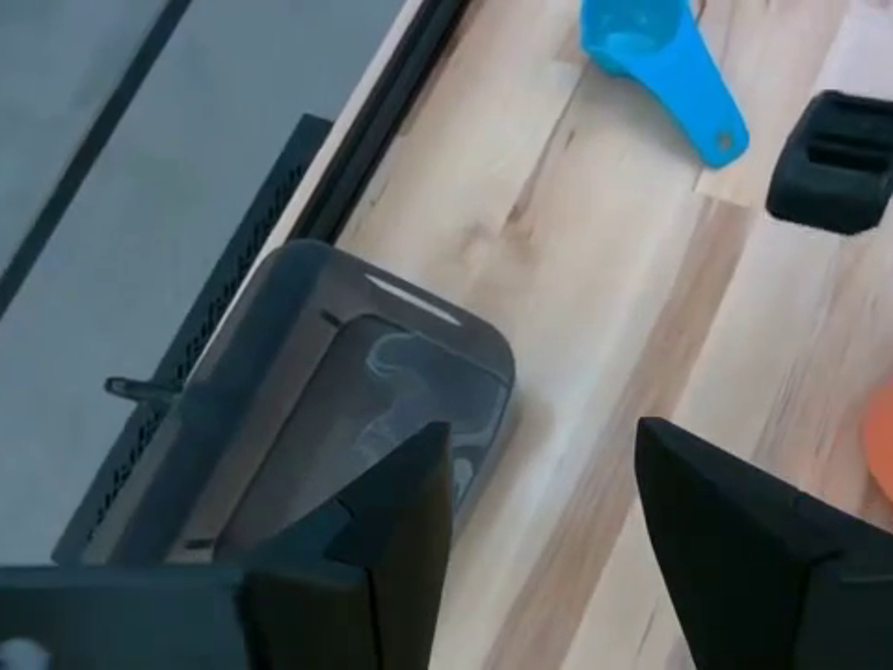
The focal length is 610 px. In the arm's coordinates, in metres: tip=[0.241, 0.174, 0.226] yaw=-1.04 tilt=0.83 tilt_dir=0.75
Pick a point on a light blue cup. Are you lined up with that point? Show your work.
Light blue cup: pixel (640, 36)
Spot straight below the gripper: (606, 566)
Gap right in the picture: about 0.049 m
Gap up in the picture: about 0.293 m
Picture right, in the arm's axes = (cos(yaw), sin(yaw)) = (cos(-1.04), sin(-1.04)) = (0.506, -0.862)
Picture up, in the arm's axes = (-sin(yaw), cos(yaw)) = (0.862, 0.506)
Move = gap right * picture right + gap up * picture up = 0.049 * (0.506, -0.862) + 0.293 * (0.862, 0.506) = (0.277, 0.106) m
Goal = tip + move = (0.241, 0.174) + (0.277, 0.106) = (0.518, 0.280) m
Length of the move = sqrt(0.277^2 + 0.106^2) = 0.297 m
Lined up (within 0.02 m)? 0.297 >= 0.02, so no
